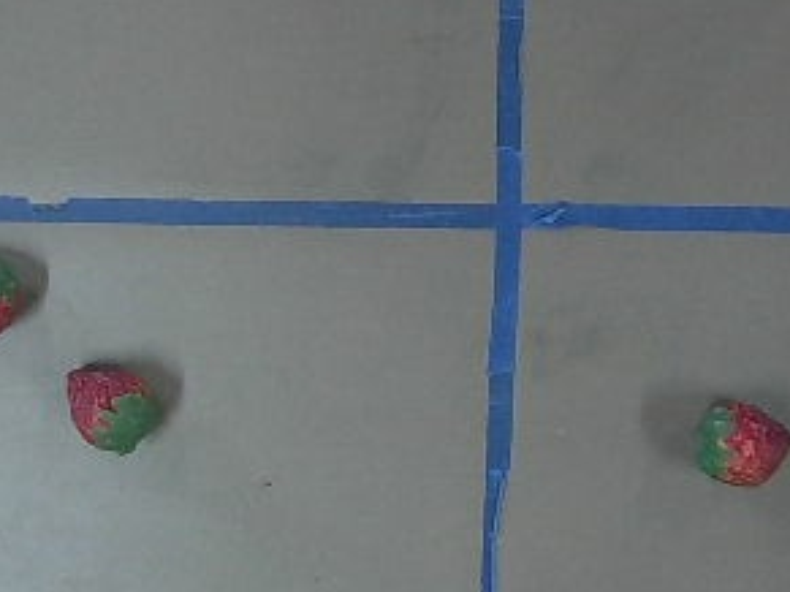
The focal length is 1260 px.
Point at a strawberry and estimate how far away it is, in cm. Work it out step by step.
Pixel: (115, 408)
Edges: (77, 369), (140, 440)
Size in pixels = √((140 − 77)² + (440 − 369)²) = 95 px
Physical size ≈ 3.7 cm
Distance = focal length × physical size / size in pixels = 1260 × 3.7 / 95 = 49.1 cm
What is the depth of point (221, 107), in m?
0.490
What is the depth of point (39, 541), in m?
0.509
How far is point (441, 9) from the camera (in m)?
0.484
